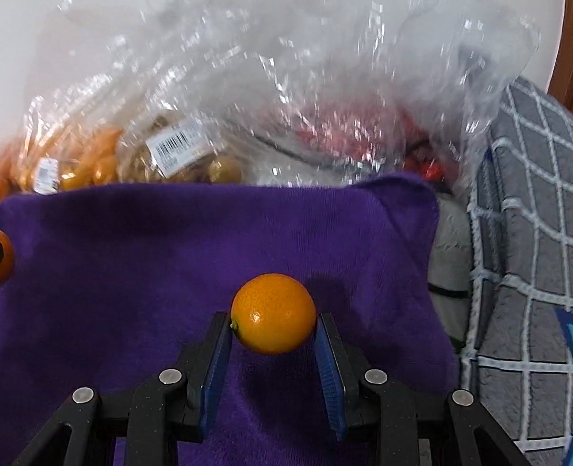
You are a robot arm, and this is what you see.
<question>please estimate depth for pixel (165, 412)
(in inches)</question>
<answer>Around 2.3 in</answer>
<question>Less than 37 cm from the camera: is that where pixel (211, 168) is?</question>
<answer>Yep</answer>
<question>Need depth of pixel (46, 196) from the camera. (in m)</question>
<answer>Around 0.177 m</answer>
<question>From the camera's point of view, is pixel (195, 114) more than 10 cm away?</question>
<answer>Yep</answer>
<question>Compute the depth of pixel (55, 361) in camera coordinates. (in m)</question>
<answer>Around 0.126 m</answer>
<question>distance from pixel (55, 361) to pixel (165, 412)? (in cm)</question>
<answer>Around 13.5 cm</answer>
